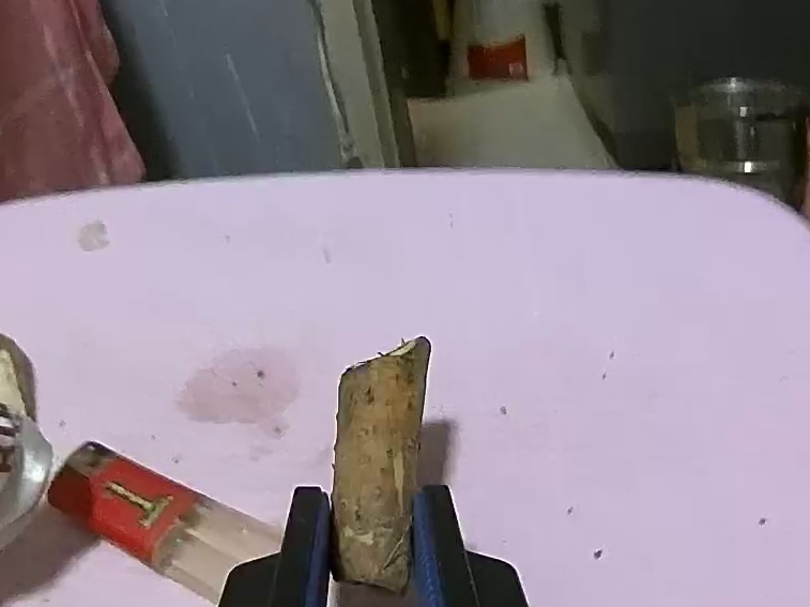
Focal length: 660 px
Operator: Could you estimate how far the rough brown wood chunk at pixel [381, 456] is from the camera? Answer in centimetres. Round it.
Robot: 13
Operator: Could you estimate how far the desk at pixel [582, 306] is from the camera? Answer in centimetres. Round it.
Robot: 19
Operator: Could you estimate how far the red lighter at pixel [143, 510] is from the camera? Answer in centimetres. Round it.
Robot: 16
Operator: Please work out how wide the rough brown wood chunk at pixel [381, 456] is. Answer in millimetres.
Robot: 17
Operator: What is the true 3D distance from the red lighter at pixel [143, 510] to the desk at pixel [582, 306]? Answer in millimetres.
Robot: 138
